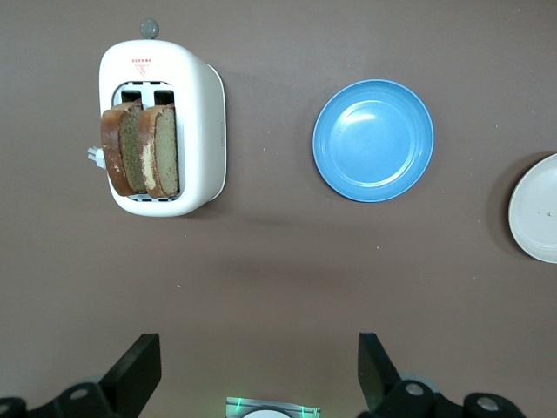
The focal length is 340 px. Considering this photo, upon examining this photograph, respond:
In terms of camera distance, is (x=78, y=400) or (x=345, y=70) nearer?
(x=78, y=400)

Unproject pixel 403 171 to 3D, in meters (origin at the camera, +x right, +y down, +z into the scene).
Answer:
(0.209, -0.070, 0.575)

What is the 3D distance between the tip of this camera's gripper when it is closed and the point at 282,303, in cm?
49.2

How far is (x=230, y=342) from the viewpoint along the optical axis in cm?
66.5

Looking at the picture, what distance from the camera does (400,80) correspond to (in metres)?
0.552

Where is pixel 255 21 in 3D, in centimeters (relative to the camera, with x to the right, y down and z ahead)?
(-4.2, -30.8, 54.0)

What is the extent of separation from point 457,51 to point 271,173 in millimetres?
361

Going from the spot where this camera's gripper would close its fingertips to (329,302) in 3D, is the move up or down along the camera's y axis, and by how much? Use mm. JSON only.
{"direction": "down", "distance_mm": 108}

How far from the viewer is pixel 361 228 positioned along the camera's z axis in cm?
60.8

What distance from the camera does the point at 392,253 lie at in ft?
2.022

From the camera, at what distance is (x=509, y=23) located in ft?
1.736

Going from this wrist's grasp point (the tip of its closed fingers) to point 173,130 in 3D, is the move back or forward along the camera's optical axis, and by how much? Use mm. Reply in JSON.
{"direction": "forward", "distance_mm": 262}

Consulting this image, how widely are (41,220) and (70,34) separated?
0.333 m

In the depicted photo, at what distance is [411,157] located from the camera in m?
0.570

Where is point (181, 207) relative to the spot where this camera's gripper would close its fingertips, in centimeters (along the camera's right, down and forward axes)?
(-12.2, -6.9, 28.3)

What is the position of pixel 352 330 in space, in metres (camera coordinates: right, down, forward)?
(0.137, 0.228, 0.651)

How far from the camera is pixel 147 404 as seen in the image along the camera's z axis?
704mm

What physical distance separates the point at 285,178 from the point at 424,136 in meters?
0.243

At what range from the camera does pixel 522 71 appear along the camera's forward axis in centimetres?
54.4

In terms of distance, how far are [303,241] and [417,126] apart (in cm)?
27.5

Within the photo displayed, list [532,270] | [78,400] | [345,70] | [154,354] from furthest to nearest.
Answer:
[532,270] > [345,70] > [154,354] > [78,400]

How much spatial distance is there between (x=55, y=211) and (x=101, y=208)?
0.089 m

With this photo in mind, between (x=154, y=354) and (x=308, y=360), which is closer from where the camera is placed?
(x=154, y=354)

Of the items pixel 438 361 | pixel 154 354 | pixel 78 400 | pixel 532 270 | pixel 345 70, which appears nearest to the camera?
pixel 78 400

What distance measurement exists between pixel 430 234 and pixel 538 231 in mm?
187

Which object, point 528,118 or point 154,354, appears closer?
point 154,354

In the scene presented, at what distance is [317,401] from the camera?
0.689 meters
